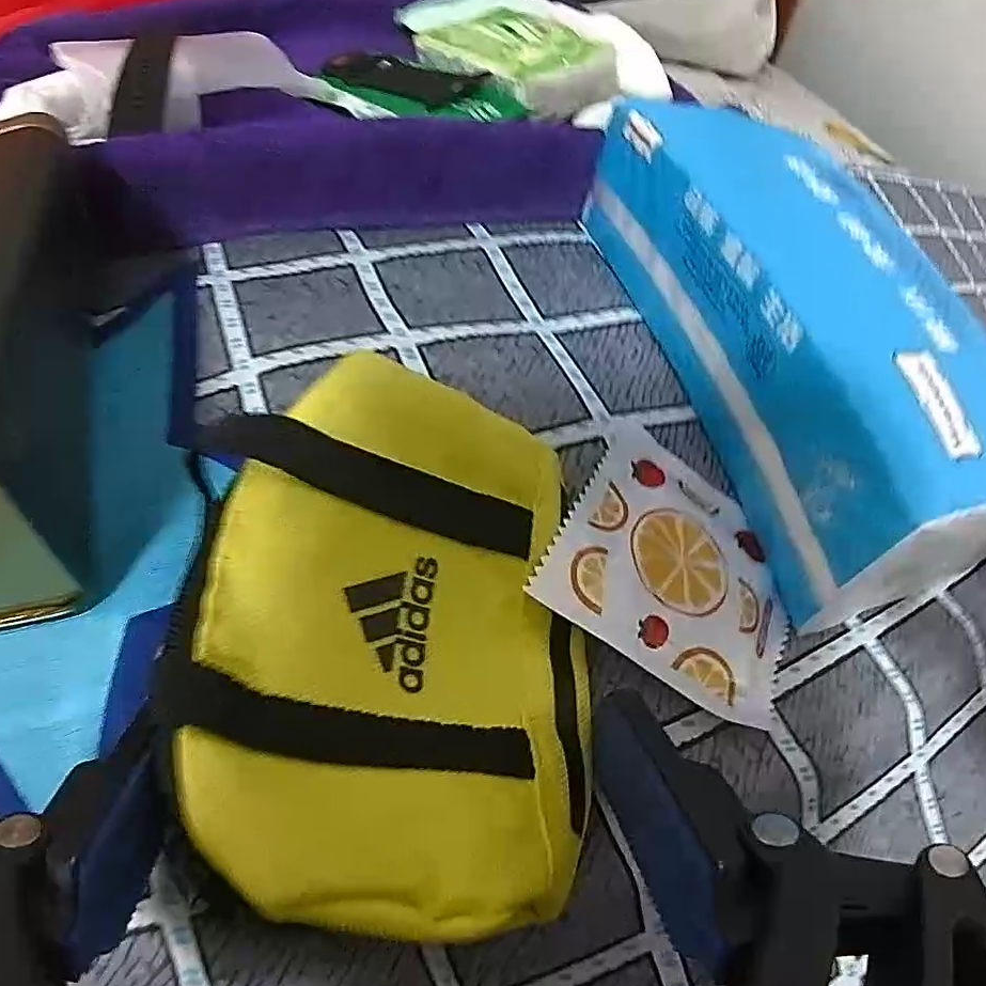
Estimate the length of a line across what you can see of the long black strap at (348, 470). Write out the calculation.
Physical size ~ 6.5 cm
Edges: (216, 423), (530, 536)
Size in pixels = sqrt((530 - 216)**2 + (536 - 423)**2) = 334 px
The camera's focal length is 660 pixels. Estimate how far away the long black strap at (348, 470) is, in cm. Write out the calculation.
Distance from the camera = focal length * physical size / size in pixels = 660 * 6.5 / 334 = 12.8 cm
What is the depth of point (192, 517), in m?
0.143
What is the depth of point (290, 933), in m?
0.100
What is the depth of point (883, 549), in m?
0.103
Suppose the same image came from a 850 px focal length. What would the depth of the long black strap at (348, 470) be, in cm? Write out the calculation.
Distance from the camera = focal length * physical size / size in pixels = 850 * 6.5 / 334 = 16.5 cm
